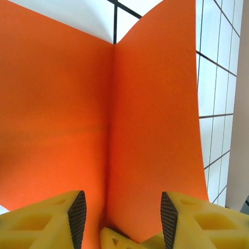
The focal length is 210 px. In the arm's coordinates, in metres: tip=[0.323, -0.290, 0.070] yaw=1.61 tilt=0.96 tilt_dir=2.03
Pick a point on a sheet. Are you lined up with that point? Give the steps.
Sheet: at (49, 114)
Going straight down, the gripper lands at: (48, 173)
Error right in the picture ~ 0.002 m
Error up in the picture ~ 0.037 m
Picture right, in the arm's axes = (cos(yaw), sin(yaw)) = (cos(1.61), sin(1.61)) = (-0.039, 0.999)
Picture up, in the arm's axes = (-sin(yaw), cos(yaw)) = (-0.999, -0.039)
Move = error right * picture right + error up * picture up = 0.002 * (-0.039, 0.999) + 0.037 * (-0.999, -0.039) = (-0.037, 0.001) m
New position = tip + move = (0.323, -0.290) + (-0.037, 0.001) = (0.286, -0.289) m
Length of the move = sqrt((-0.037)**2 + 0.001**2) = 0.037 m
Lined up (within 0.02 m)? 0.037 >= 0.02, so no
